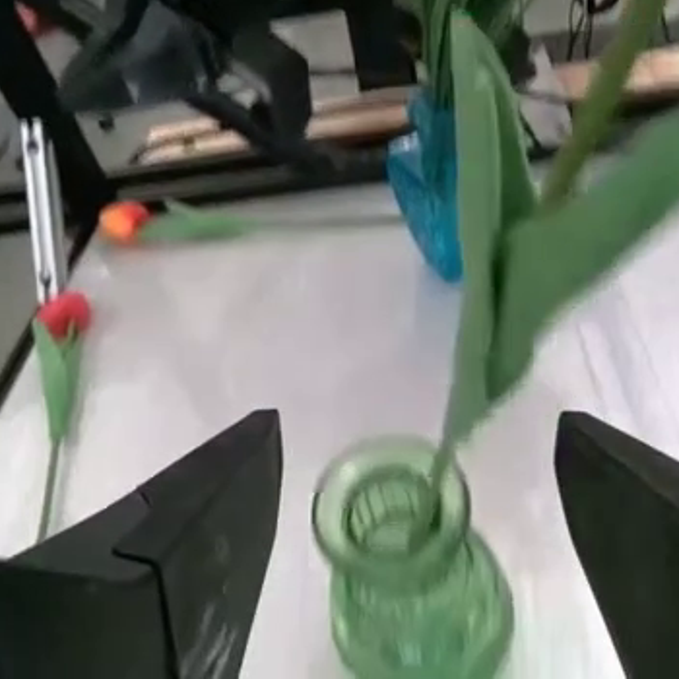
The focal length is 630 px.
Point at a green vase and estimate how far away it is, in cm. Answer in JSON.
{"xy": [421, 610], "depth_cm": 21.9}
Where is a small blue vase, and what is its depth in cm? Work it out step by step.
Pixel: (421, 158)
Endpoints: (419, 93), (426, 262)
Span in pixels = √((426 − 419)² + (262 − 93)²) = 169 px
Physical span ≈ 11.8 cm
Distance from the camera = focal length × physical span ÷ span in pixels = 630 × 11.8 ÷ 169 = 44.0 cm
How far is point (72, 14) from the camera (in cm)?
46.8
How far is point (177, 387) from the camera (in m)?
0.435
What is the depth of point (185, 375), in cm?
44.2
